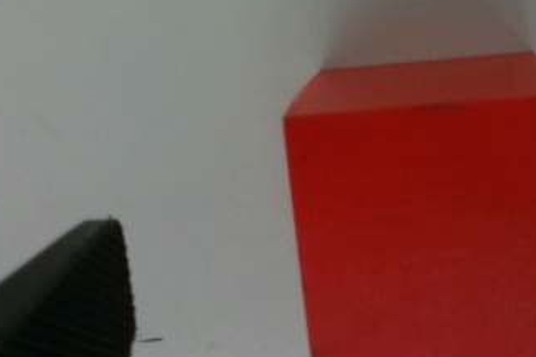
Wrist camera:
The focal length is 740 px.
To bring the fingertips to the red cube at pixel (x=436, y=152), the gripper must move 0.9 cm to the right, 2.0 cm up and 1.4 cm forward.
